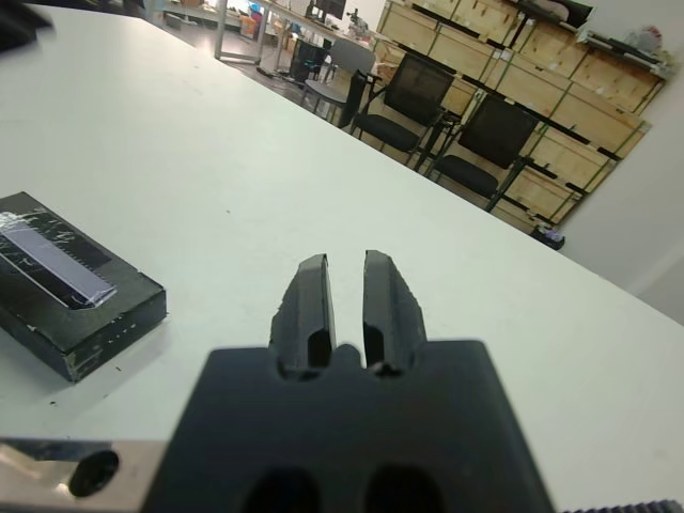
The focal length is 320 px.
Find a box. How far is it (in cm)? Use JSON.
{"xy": [77, 305], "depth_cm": 15.6}
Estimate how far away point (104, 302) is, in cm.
16.2
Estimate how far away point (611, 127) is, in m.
2.339
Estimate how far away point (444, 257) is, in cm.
39.5
